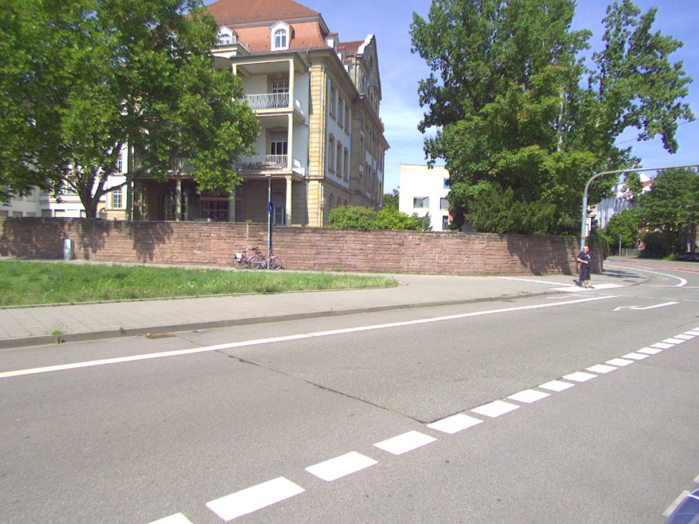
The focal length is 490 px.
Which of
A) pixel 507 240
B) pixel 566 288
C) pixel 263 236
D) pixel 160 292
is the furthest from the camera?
pixel 507 240

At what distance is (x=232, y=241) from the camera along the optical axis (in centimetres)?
2507

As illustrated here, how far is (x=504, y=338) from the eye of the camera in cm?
891

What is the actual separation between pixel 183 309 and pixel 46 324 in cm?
277

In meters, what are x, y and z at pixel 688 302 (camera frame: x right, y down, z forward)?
(10.95, 1.24, 16.87)

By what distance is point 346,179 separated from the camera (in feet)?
151

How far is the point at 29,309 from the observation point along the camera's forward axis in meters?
9.36

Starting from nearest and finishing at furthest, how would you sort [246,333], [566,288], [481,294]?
[246,333], [481,294], [566,288]

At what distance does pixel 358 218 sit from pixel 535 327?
618 inches

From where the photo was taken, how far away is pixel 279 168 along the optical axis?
124 feet

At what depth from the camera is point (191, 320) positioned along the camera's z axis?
9195 millimetres

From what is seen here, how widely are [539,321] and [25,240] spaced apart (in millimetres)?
28732

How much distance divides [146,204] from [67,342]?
35.4 metres

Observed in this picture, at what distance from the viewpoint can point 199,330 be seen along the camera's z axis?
8872 millimetres

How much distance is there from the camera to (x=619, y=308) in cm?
1439

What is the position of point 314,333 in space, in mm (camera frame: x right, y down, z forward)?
(-644, 1248, 8916)

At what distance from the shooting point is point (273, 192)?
3828 cm

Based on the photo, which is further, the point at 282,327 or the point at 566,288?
the point at 566,288

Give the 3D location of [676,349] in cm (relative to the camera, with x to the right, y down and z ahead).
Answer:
(517, 134, 826)

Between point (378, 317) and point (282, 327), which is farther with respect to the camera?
point (378, 317)

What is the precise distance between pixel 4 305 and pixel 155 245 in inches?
665

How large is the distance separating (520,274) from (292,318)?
838 inches

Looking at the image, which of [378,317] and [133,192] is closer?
[378,317]
